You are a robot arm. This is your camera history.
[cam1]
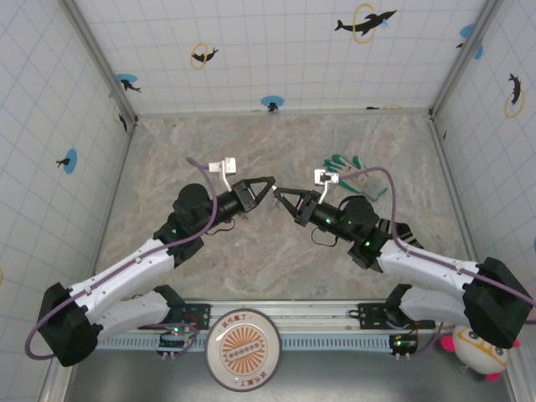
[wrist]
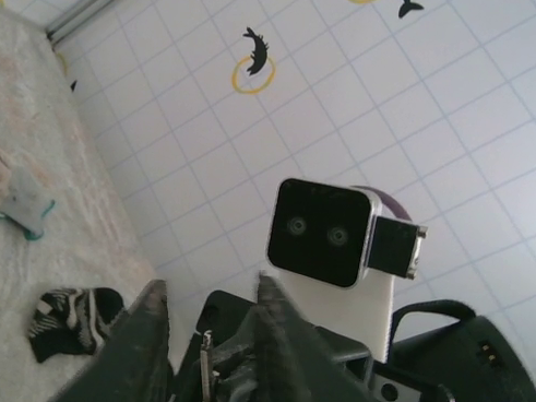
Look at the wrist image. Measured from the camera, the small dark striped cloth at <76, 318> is four hundred sixty-two millimetres away.
